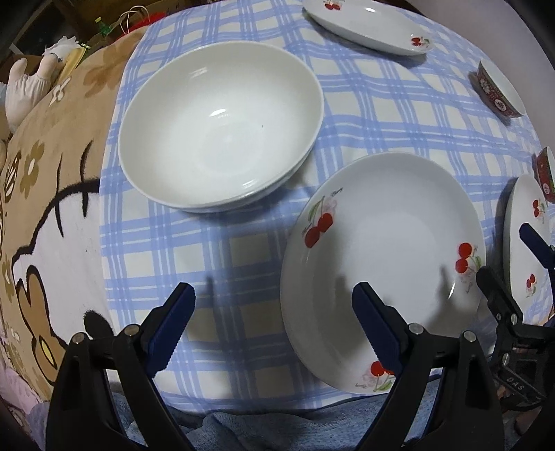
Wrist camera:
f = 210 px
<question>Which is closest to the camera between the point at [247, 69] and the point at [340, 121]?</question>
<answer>The point at [247, 69].</answer>
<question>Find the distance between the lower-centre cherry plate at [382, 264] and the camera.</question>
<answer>~149 mm.</answer>
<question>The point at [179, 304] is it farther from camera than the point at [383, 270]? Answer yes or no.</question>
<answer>No.</answer>
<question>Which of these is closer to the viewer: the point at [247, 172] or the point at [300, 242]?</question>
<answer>The point at [300, 242].</answer>
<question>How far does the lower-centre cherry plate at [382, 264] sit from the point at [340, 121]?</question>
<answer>~119 mm.</answer>
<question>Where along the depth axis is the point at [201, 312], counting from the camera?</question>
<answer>~150 mm.</answer>
